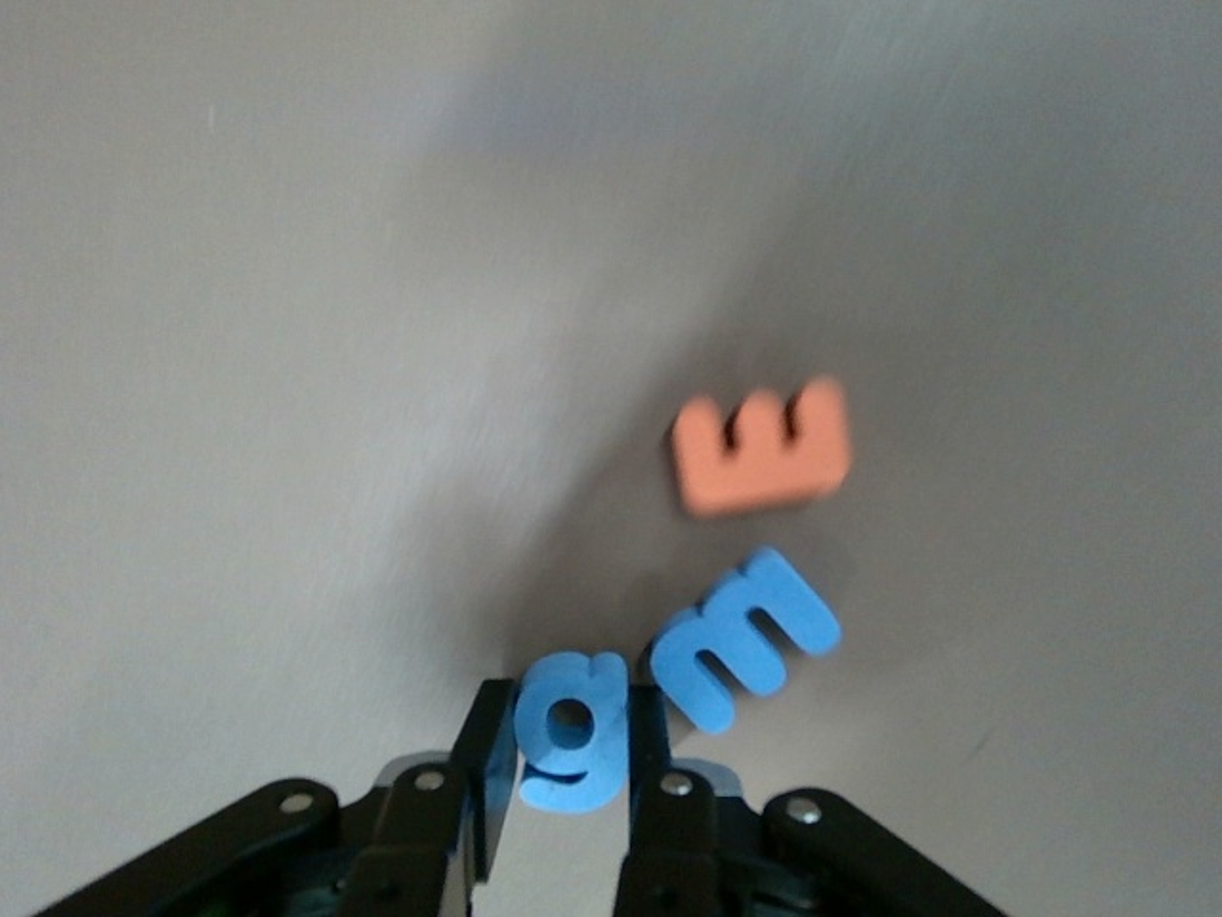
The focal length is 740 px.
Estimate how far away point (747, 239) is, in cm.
14.1
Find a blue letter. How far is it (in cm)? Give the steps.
Pixel: (718, 629)
Endpoints: (671, 697), (810, 587)
Span in the image = √((810 - 671)² + (697 - 587)²) = 177 px
True span ≈ 3.6 cm
Depth = focal length · true span / span in the image = 740 · 3.6 / 177 = 15.1 cm
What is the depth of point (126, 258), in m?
0.150
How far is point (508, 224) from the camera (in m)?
0.144
